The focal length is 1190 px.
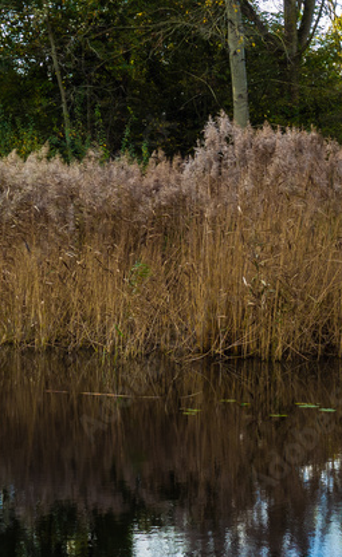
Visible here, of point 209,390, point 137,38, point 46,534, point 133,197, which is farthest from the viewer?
point 137,38

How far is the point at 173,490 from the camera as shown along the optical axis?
5.69 metres

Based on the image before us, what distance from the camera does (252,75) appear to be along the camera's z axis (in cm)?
2367

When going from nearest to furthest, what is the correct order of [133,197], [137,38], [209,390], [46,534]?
[46,534] < [209,390] < [133,197] < [137,38]

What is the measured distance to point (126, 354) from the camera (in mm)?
9719

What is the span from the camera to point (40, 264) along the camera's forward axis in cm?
1029

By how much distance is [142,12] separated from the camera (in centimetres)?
2348

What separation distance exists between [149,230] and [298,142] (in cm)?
152

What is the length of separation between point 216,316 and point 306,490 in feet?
12.7

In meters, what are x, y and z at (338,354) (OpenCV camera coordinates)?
(1.38, 0.62, 9.82)

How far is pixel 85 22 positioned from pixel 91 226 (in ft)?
47.6

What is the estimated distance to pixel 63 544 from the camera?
4813 millimetres

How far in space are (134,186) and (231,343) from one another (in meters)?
1.57

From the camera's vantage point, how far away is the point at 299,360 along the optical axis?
9.68 m

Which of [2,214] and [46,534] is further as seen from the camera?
[2,214]

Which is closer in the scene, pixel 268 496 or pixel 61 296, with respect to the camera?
pixel 268 496

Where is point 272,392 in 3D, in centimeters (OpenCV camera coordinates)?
(70, 79, 828)

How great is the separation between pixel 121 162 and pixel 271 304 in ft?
7.41

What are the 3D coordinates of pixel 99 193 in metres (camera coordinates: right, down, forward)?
(-0.60, -0.72, 9.99)

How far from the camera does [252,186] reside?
9.76 m

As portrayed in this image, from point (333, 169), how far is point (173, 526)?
5.39 m

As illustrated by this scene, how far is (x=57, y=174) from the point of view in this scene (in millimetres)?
10546

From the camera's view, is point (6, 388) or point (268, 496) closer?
point (268, 496)
